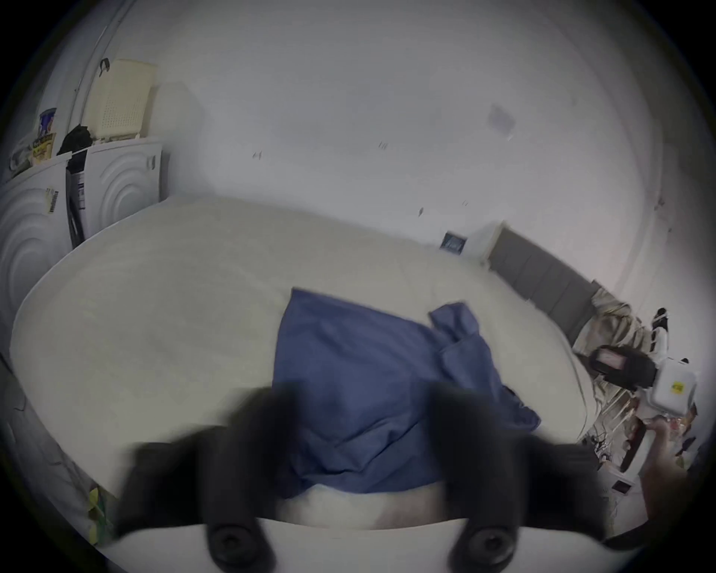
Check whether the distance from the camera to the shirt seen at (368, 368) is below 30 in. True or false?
True

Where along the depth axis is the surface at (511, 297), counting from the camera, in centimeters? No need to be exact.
89 cm or so.

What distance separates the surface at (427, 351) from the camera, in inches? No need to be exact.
Roughly 16 in from the viewpoint.

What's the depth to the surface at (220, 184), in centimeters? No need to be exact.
It's about 96 cm away.

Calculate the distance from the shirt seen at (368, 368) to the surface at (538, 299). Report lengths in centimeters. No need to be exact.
They're about 105 cm apart.

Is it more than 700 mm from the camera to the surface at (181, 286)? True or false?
False

